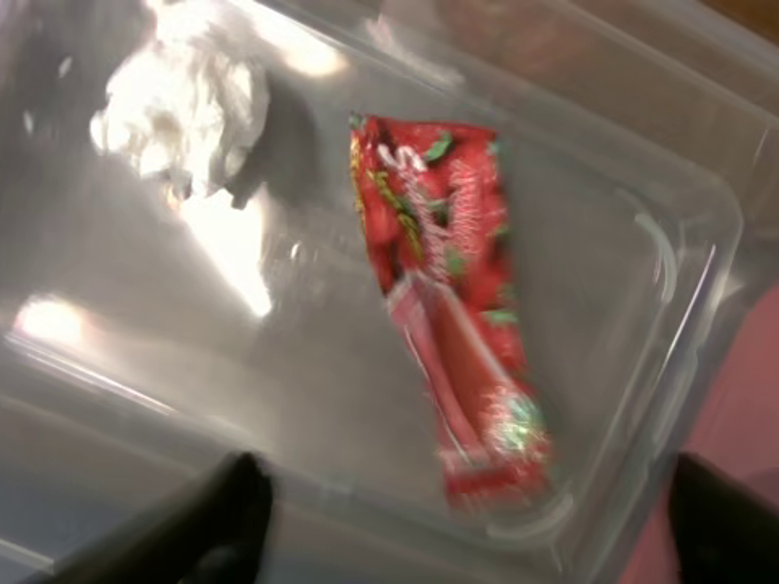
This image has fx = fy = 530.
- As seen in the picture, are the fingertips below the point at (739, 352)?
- Yes.
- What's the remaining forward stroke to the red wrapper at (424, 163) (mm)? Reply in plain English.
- 133 mm along the approach axis.
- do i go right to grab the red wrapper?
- No
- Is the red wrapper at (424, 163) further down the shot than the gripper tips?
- No.
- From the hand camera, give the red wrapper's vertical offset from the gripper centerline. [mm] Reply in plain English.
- Shift 28 mm up to line up.
